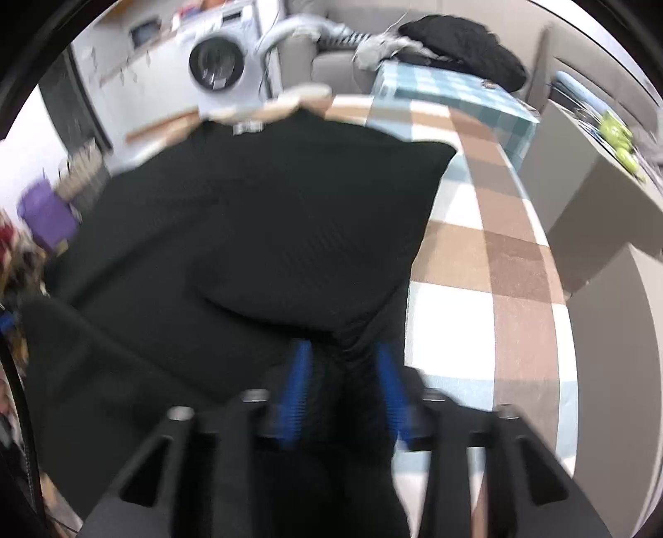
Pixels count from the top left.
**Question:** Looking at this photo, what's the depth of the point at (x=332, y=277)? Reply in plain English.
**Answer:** Measured from the camera, the point at (x=332, y=277) is 17.1 centimeters away.

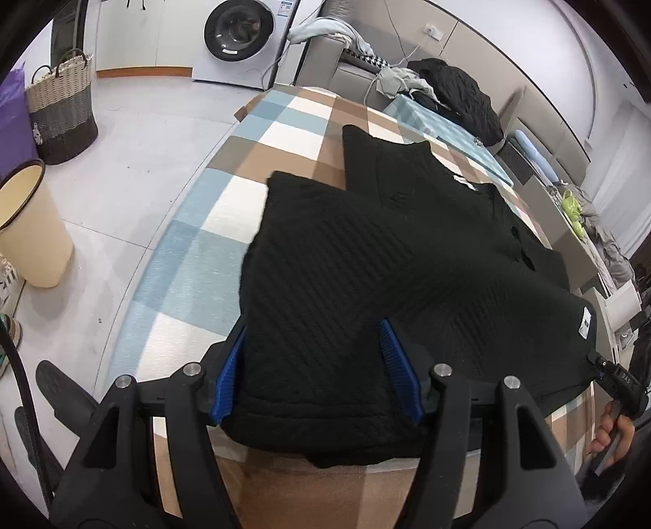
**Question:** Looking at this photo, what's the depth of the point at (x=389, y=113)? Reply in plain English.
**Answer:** Measured from the camera, the point at (x=389, y=113) is 125.8 centimeters away.

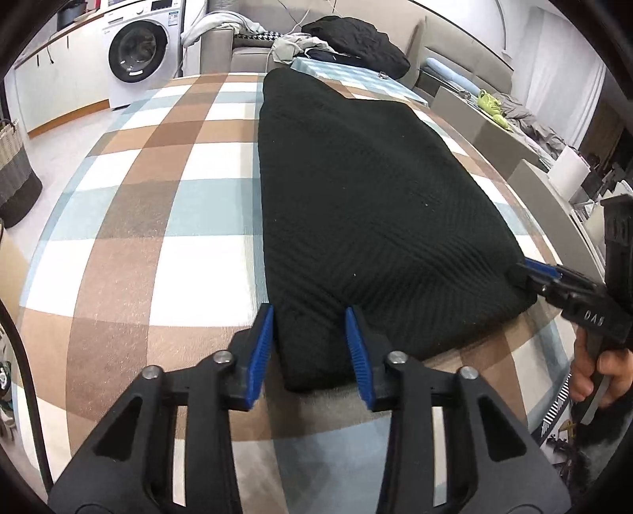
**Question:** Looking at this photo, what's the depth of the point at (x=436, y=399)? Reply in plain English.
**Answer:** Measured from the camera, the point at (x=436, y=399) is 6.3 centimeters away.

